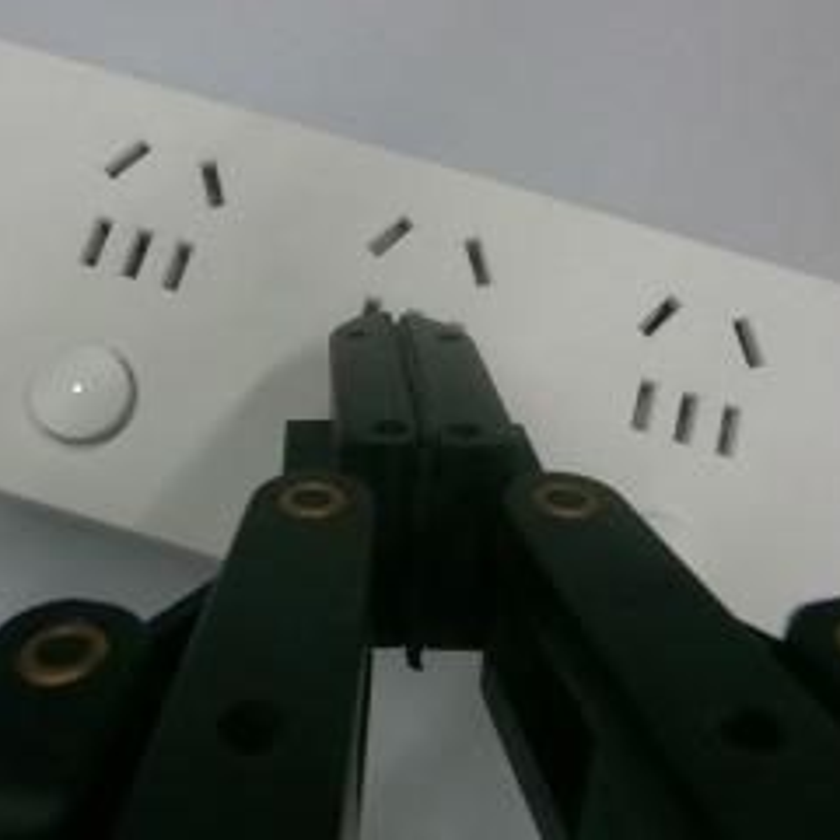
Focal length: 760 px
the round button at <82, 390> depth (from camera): 4.3 inches
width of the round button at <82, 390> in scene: 0.6 inches
